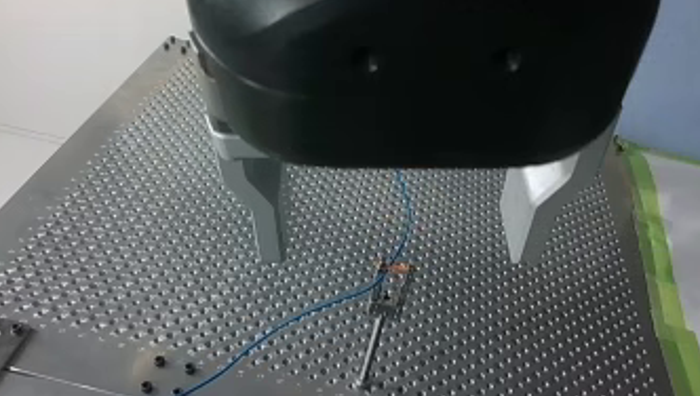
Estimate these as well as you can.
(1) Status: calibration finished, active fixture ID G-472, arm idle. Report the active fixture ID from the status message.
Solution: The active fixture ID is G-472.
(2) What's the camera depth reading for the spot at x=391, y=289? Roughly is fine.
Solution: Looks like 0.62 m.
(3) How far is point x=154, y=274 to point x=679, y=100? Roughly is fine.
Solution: Around 1.04 m, point to point.
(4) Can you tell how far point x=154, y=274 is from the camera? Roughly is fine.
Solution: It's about 0.71 m away.
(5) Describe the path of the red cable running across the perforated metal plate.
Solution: The cable across the plate is blue, not red, and it curves from under the gripper down to the bottom left.
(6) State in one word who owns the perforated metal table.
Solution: Unknown
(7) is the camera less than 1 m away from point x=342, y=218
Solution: yep
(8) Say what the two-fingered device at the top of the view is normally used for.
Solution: Gripping and holding objects
